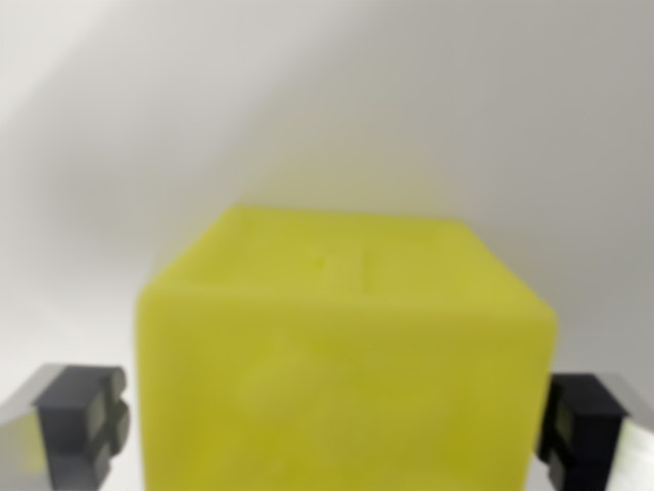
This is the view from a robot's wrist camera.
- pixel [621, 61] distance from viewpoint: 108 mm.
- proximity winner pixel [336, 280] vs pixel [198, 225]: Pixel [336, 280].
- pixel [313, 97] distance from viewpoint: 111 mm.
